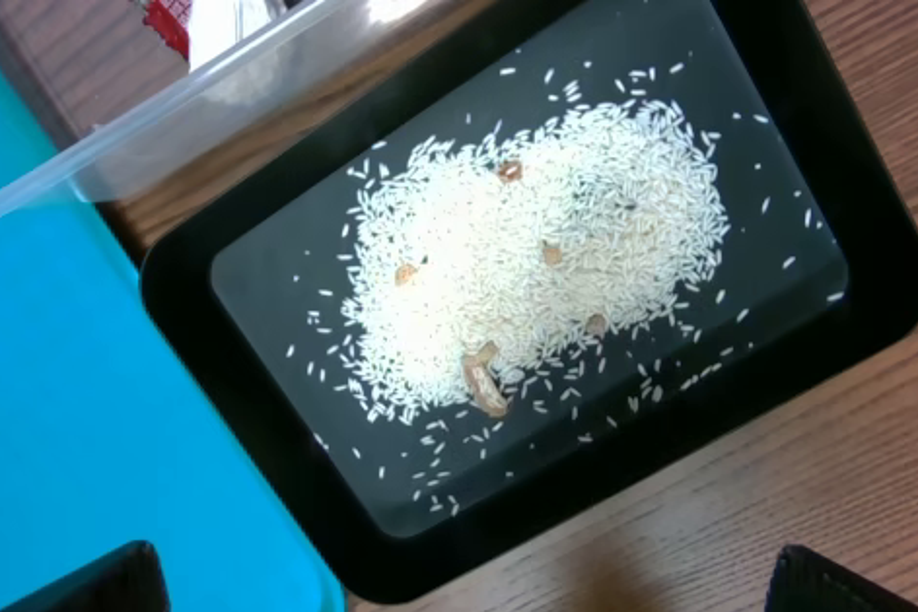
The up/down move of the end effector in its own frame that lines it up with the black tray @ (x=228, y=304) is 1.3 inches down.
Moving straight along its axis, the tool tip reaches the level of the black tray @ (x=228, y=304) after 8.1 inches.
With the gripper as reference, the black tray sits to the left.
